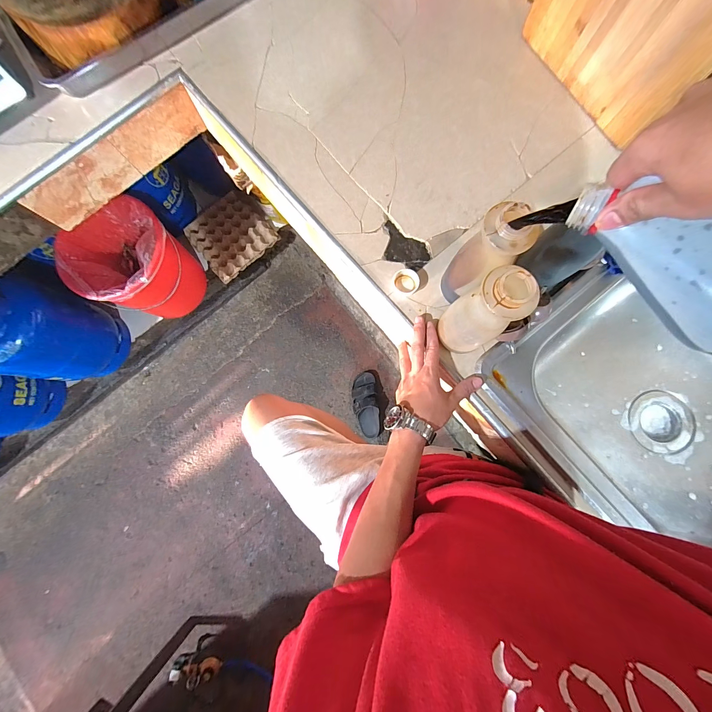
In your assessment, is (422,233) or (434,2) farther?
(434,2)

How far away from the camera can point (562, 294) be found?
48.5 centimetres

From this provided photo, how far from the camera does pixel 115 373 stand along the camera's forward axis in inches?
51.79

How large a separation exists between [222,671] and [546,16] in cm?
202.2

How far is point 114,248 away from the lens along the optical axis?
1.09 m

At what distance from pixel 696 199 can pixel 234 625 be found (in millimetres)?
1694

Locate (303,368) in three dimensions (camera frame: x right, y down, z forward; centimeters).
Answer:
(-23.0, 5.4, 135.8)

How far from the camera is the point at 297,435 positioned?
0.56m

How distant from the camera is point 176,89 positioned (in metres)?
0.60

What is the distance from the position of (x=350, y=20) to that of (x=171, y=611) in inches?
74.55

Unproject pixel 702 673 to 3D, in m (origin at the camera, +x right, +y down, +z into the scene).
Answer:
(0.170, 0.155, 0.152)

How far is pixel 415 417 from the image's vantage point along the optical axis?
0.43 m

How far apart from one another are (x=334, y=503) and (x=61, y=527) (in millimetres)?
1602

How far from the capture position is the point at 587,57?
19.37 inches

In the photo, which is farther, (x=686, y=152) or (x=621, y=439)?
(x=621, y=439)

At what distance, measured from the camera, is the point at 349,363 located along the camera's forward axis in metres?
1.37

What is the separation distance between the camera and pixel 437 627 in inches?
8.34

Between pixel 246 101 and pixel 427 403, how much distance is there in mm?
620

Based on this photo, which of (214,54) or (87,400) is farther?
(87,400)

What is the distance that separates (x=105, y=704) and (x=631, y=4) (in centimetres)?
236.0

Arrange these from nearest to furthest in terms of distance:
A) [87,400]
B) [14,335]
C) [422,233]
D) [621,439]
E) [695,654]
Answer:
1. [695,654]
2. [422,233]
3. [621,439]
4. [14,335]
5. [87,400]

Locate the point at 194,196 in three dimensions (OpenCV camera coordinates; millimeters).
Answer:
(-681, -673, 1314)

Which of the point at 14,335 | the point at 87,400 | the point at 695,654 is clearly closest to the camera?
the point at 695,654
